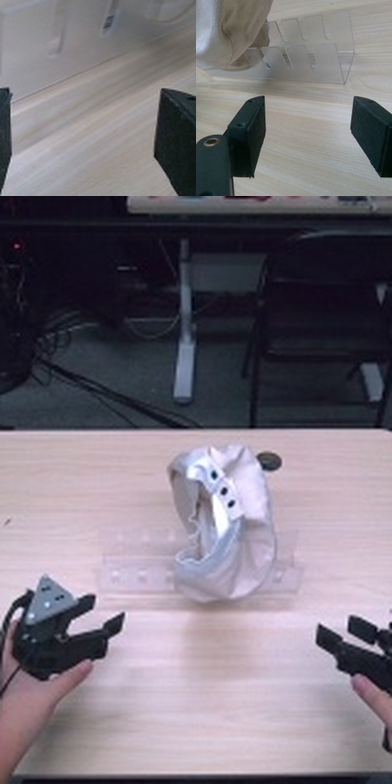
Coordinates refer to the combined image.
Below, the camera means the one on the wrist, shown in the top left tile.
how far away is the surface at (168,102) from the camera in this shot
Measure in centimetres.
11.0 cm
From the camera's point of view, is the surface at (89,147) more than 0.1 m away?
Yes
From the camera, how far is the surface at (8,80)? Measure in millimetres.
174 mm
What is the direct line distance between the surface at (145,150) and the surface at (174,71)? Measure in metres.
0.073 m
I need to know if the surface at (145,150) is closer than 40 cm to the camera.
Yes
